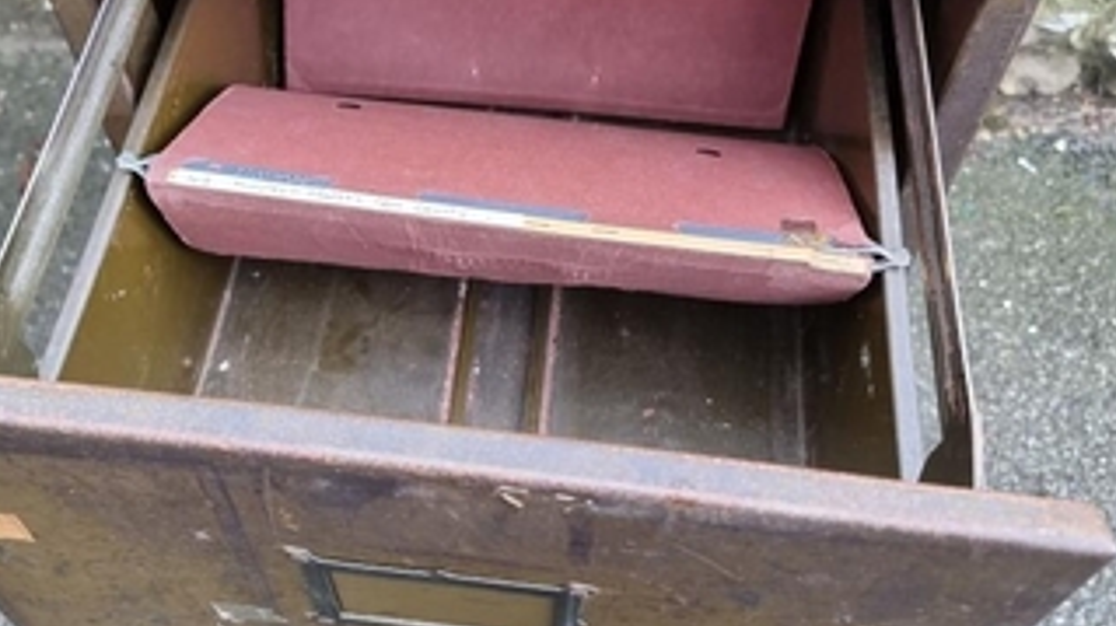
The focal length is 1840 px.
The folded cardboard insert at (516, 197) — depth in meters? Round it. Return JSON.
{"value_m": 0.88}
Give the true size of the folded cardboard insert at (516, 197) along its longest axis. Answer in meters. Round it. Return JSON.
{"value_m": 0.36}
